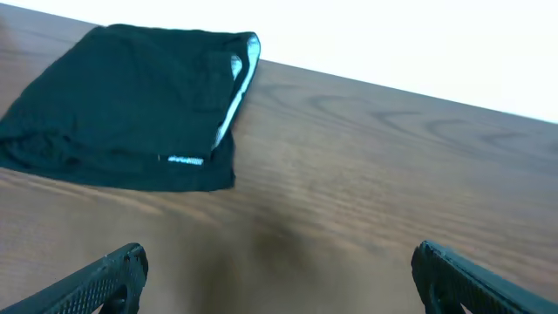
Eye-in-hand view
[request] Please find the distance between the black cloth at x=111, y=123 and the gripper's fingertips. Give it in millimetres.
[reply] 291
